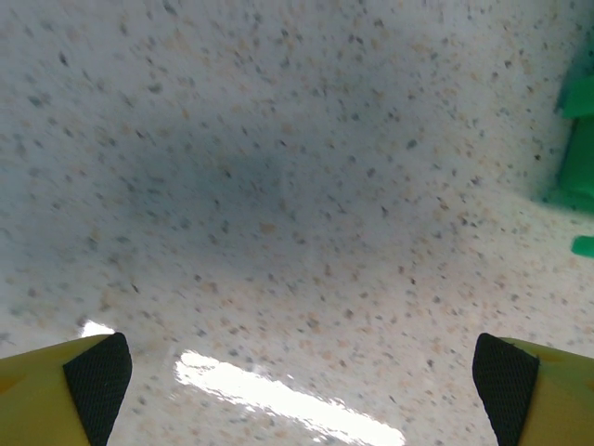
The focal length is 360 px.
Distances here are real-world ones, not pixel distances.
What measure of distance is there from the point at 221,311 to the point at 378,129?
3.41 inches

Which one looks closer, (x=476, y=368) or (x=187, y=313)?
(x=476, y=368)

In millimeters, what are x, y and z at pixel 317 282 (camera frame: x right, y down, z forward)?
(8, 22, 134)

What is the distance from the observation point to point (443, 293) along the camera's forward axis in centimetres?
14.2

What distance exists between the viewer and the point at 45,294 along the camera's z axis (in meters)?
0.12

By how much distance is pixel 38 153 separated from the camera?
4.52 inches

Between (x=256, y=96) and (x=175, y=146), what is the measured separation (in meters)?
0.03

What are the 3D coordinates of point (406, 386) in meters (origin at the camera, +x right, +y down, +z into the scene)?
(0.044, 0.066, 0.144)

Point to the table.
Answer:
[279, 185]

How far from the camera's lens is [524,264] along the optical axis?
146 mm

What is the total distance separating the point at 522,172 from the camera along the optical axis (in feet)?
0.47

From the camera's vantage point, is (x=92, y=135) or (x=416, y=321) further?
(x=416, y=321)

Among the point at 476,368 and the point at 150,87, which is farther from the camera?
the point at 150,87

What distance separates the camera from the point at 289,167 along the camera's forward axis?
0.13 m

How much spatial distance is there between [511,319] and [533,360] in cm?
8.6

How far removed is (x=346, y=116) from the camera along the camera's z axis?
129 mm

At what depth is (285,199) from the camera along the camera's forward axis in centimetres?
12.9

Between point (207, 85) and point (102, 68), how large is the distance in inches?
1.31
